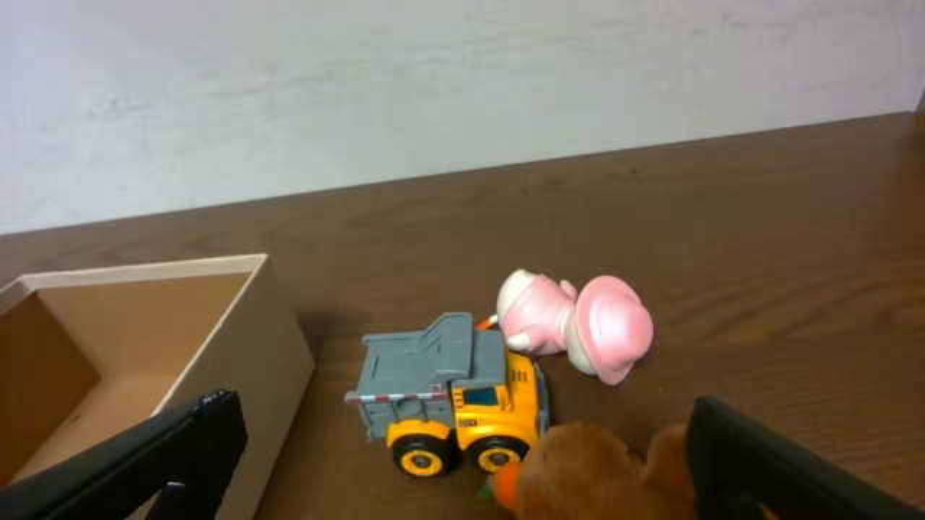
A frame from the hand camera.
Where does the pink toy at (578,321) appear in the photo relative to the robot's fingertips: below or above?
In the photo, the pink toy at (578,321) is above the robot's fingertips.

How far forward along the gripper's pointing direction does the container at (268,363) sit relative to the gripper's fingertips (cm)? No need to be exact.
Approx. 16 centimeters.

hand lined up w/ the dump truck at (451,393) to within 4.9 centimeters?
No.

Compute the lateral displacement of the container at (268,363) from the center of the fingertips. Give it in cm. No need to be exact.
Probably 11 centimeters to the left.

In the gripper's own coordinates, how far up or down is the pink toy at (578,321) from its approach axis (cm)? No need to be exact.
Shift 8 centimeters down.

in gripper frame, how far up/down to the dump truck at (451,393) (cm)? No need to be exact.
It's 8 centimeters down.

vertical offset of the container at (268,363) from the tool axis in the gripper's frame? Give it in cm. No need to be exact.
Shift 10 centimeters down.

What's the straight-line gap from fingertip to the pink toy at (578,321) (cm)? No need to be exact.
It measures 20 centimeters.

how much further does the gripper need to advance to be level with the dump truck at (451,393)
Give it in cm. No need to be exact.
Close to 11 centimeters.

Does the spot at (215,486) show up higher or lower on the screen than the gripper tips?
In the image, the spot at (215,486) appears lower than the gripper tips.

